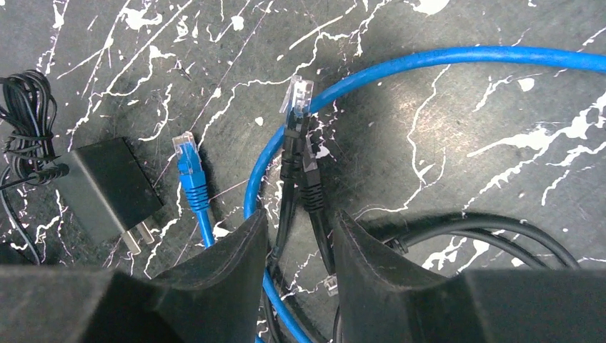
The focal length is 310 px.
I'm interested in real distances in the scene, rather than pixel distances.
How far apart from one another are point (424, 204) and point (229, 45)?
5.08 inches

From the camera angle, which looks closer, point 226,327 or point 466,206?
point 226,327

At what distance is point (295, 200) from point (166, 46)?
0.106 meters

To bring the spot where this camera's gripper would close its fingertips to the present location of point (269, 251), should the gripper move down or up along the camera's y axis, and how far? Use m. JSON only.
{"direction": "down", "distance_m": 0.029}

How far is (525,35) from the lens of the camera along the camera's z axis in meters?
0.131

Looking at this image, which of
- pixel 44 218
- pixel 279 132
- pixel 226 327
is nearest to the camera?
pixel 226 327

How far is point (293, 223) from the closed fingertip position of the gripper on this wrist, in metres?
0.032

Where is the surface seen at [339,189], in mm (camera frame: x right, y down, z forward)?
(20, 8, 168)

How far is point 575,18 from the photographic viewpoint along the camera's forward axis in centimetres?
12.6

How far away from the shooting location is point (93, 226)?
0.162 meters

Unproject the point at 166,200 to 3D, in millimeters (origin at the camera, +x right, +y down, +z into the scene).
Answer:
(-84, 16, 190)

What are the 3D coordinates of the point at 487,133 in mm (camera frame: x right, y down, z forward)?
(87, -19, 146)

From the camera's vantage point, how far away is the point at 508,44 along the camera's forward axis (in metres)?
0.133

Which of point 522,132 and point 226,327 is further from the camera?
point 522,132

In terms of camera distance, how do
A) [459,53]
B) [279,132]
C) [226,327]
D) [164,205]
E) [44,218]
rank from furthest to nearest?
[44,218] → [164,205] → [279,132] → [459,53] → [226,327]

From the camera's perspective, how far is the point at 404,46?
0.462ft

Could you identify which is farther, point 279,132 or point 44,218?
point 44,218

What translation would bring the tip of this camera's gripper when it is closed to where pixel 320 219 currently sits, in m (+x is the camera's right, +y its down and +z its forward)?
(0.017, 0.006, 0.017)

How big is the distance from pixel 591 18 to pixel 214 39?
0.165 m

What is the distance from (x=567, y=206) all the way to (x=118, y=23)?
24.5 centimetres

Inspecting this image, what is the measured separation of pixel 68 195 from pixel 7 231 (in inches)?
4.68

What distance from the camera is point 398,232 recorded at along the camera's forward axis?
169 mm

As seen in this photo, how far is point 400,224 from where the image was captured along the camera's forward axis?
168mm

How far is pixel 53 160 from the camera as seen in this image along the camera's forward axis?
15.4cm

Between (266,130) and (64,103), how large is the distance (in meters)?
0.125

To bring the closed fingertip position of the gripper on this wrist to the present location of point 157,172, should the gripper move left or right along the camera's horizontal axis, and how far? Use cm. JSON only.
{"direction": "left", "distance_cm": 8.0}

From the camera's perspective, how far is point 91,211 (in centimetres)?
15.9
